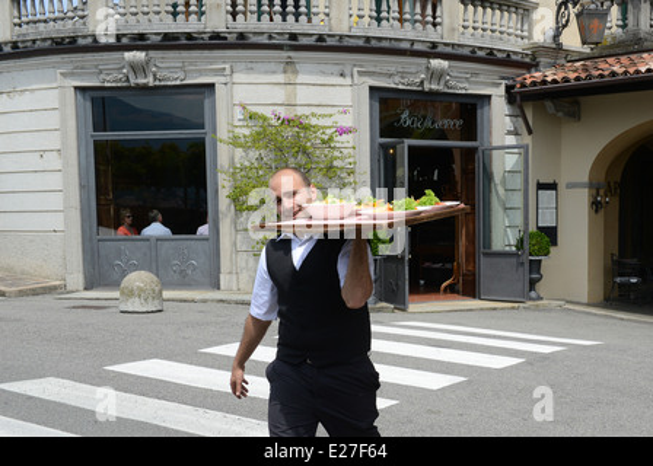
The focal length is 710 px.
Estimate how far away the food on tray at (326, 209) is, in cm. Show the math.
Endpoints: (304, 209), (355, 209)
Real size ≈ 23.5 cm
Size in the image = 355 - 304 = 51 px
Depth = focal length · real size / size in the image = 710 · 23.5 / 51 = 327.2 cm
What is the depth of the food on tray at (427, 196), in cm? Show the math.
Endpoints: (416, 201), (440, 201)
Real size ≈ 13.0 cm
Size in the image = 440 - 416 = 24 px
Depth = focal length · real size / size in the image = 710 · 13.0 / 24 = 384.6 cm
